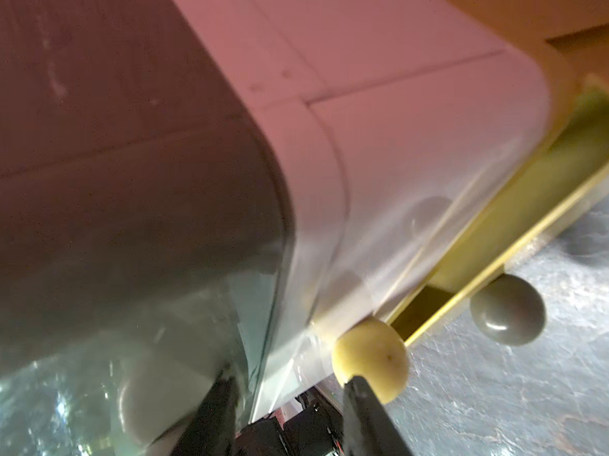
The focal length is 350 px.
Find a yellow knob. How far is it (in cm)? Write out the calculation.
Location: (369, 350)
Endpoints: (336, 342), (408, 373)
Size in pixels = √((408 - 336)² + (373 - 342)²) = 78 px
Real size ≈ 2.8 cm
Distance from the camera = focal length × real size / size in pixels = 350 × 2.8 / 78 = 12.6 cm
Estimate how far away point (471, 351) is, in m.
0.232
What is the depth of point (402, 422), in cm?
34.1
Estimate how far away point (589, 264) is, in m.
0.152
